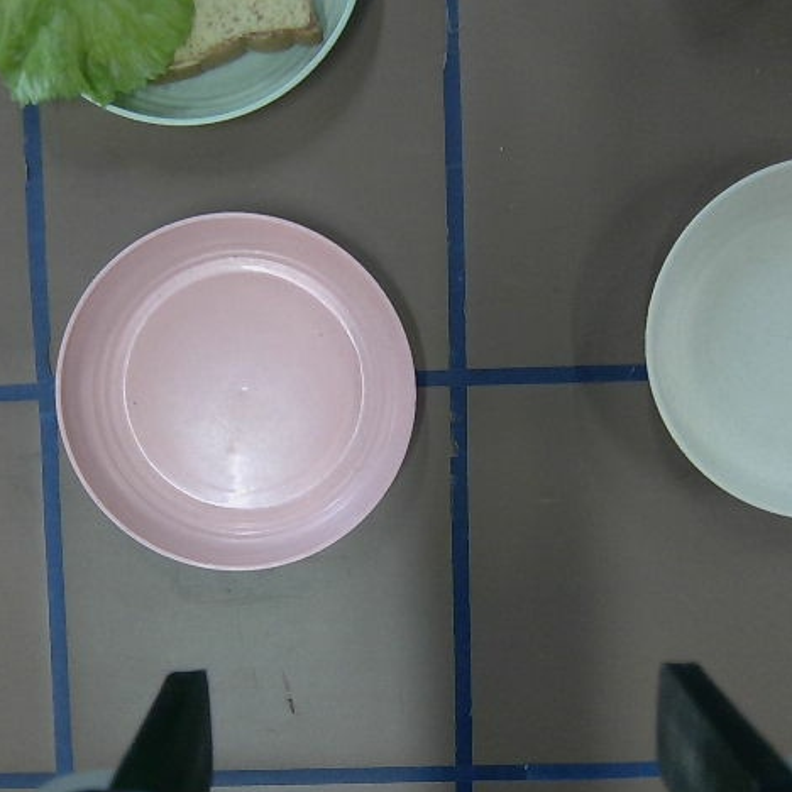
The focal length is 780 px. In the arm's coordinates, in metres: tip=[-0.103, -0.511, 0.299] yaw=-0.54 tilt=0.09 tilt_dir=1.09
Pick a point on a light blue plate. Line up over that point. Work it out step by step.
Light blue plate: pixel (234, 90)
Going straight down, the gripper lands at: (396, 492)
Gap right in the image ~ -0.088 m
Gap up in the image ~ 0.233 m
Image right, in the arm's axes = (cos(yaw), sin(yaw)) = (cos(-0.54), sin(-0.54)) = (0.858, -0.514)
Image up, in the arm's axes = (-sin(yaw), cos(yaw)) = (0.514, 0.858)
Move = gap right * image right + gap up * image up = -0.088 * (0.858, -0.514) + 0.233 * (0.514, 0.858) = (0.044, 0.245) m
Target = tip + move = (-0.103, -0.511) + (0.044, 0.245) = (-0.059, -0.266) m
Distance to move = sqrt(0.044**2 + 0.245**2) = 0.249 m
Lined up to begin with (within 0.02 m)? 0.249 >= 0.02, so no
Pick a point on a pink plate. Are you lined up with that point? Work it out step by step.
Pink plate: pixel (237, 388)
Going straight down, the gripper lands at: (396, 492)
Gap right in the image ~ -0.093 m
Gap up in the image ~ 0.064 m
Image right, in the arm's axes = (cos(yaw), sin(yaw)) = (cos(-0.54), sin(-0.54)) = (0.858, -0.514)
Image up, in the arm's axes = (-sin(yaw), cos(yaw)) = (0.514, 0.858)
Move = gap right * image right + gap up * image up = -0.093 * (0.858, -0.514) + 0.064 * (0.514, 0.858) = (-0.047, 0.103) m
Target = tip + move = (-0.103, -0.511) + (-0.047, 0.103) = (-0.150, -0.408) m
Distance to move = sqrt((-0.047)**2 + 0.103**2) = 0.113 m
Lined up (within 0.02 m)? 0.113 >= 0.02, so no
